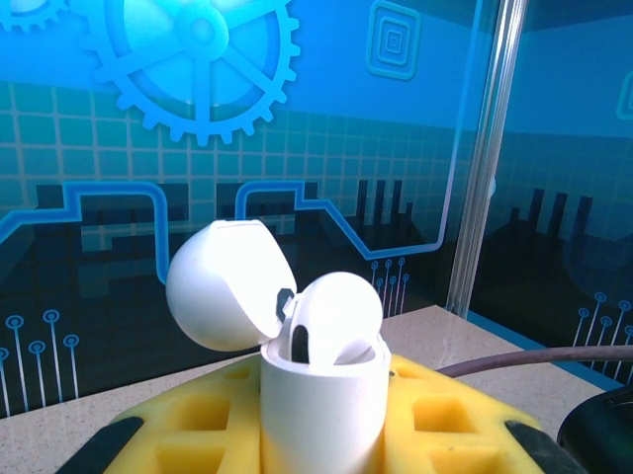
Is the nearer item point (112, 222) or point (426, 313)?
point (112, 222)

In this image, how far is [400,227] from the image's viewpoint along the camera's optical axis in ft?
2.567

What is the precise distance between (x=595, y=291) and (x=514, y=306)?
0.163 m

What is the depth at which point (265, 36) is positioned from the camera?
0.545 metres

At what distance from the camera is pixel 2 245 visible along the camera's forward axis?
0.440 m

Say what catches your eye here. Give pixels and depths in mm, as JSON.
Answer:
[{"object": "white charging case", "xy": [321, 395], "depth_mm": 53}]

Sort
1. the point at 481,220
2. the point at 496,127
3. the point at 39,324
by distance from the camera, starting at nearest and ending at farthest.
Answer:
the point at 39,324 → the point at 496,127 → the point at 481,220

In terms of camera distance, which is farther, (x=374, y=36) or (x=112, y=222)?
(x=374, y=36)

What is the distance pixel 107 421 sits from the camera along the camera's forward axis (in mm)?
483

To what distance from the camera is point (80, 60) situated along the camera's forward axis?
0.439m

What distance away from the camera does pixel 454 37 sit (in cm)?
73.1

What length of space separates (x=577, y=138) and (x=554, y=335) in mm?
379

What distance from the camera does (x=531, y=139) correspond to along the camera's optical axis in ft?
2.496

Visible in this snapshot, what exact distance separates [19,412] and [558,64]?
102.1 cm

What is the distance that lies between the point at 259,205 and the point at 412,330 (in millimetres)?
411

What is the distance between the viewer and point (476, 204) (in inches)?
33.59

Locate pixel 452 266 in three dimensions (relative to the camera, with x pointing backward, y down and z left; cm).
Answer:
(-90.6, 7.0, -32.1)

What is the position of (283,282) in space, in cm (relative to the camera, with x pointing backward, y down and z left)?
(-7.6, 0.9, 0.6)
